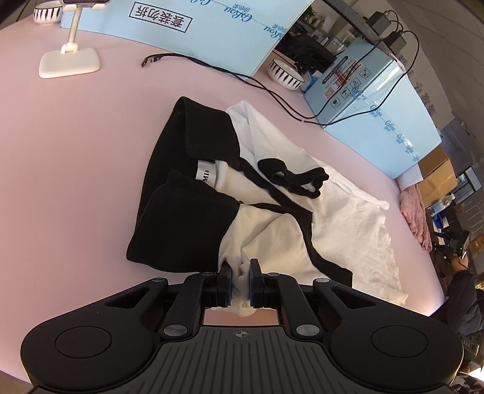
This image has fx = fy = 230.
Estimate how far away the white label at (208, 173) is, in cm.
23.0
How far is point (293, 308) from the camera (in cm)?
7.2
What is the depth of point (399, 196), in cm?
69.1
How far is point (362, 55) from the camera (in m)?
0.422
